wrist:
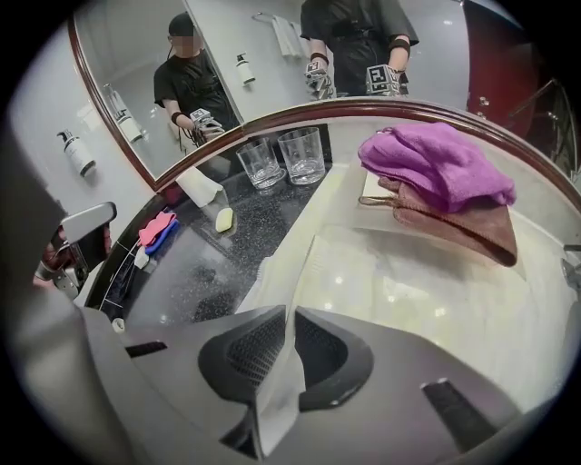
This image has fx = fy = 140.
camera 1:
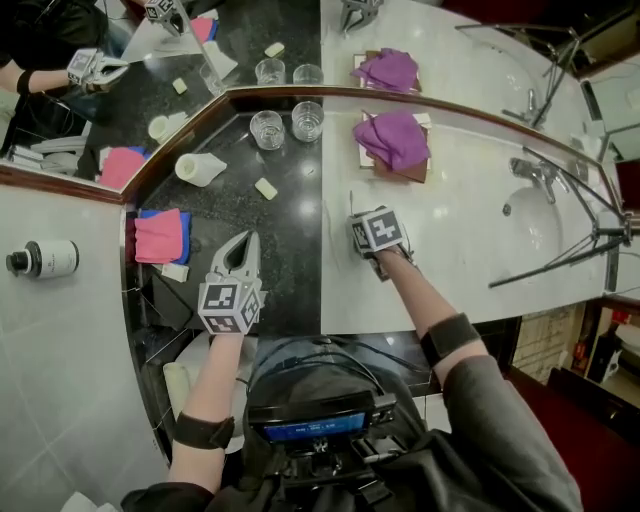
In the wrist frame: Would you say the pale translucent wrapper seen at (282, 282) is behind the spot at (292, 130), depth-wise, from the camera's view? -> No.
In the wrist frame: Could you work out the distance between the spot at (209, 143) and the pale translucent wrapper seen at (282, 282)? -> Somewhere around 42.8 centimeters.
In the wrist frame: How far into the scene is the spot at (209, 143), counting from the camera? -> Depth: 31.6 centimeters.
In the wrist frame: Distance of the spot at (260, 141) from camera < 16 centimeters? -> No.
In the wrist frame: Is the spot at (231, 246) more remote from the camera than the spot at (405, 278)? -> Yes.
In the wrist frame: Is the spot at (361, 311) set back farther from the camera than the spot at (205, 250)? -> No.
